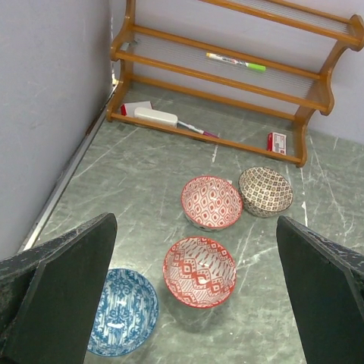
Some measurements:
[INFO] forward reach from the jaw tips to the blue bowl @ (x=119, y=311) (m): 0.061
[INFO] the blue bowl @ (x=119, y=311) lateral displacement from the gripper axis (m): left 0.123
